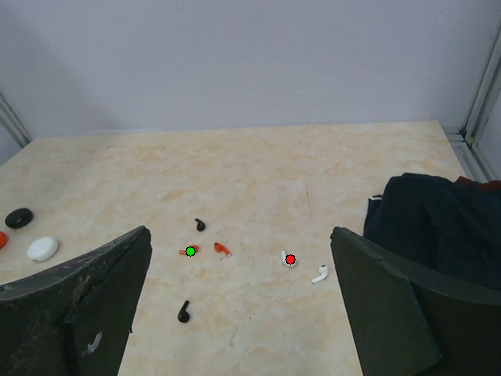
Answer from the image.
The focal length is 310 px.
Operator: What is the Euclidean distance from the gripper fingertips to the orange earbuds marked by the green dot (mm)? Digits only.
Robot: 367
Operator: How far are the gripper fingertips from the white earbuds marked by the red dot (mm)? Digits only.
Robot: 319
